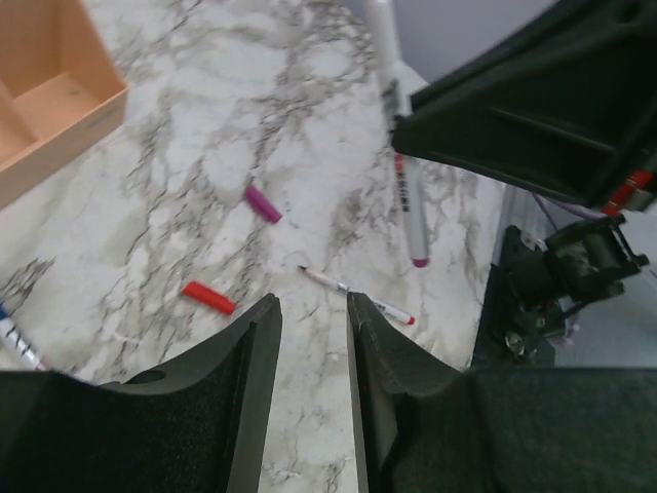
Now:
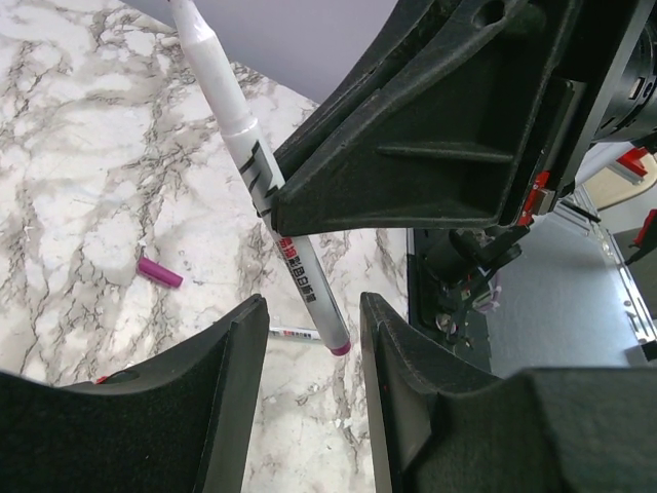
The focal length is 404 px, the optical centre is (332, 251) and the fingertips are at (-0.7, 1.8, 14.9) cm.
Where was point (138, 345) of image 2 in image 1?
[229, 264]
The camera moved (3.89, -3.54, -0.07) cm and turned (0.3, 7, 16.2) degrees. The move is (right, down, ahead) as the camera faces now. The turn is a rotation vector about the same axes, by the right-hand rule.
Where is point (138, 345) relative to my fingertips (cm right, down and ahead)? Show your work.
Match in image 1: (229, 264)
Lens distortion: small
With the camera's turn undone = (229, 264) rotated by (-0.3, -7, -16.2) degrees = (184, 303)
Parallax in x = 184 - 138 = 46 px
Pixels from centre = 184 - 332 = -148 px
Depth = (focal length × move right - pixels from centre × move ahead) / parallax = (404 × 3.89 - (-148) × (-0.07)) / 46 = (1571.56 - 10.36) / 46 = 1561.2 / 46 = 33.9 cm
Right of the camera ≈ -16.5 cm
Down from the camera ≈ 7.9 cm
From the fingertips = (right, down, depth) - fingertips = (-16.5, 7.9, 33.9) - (-0.7, 1.8, 14.9) = (-15.8, 6.1, 19.0) cm
Between the fingers? no
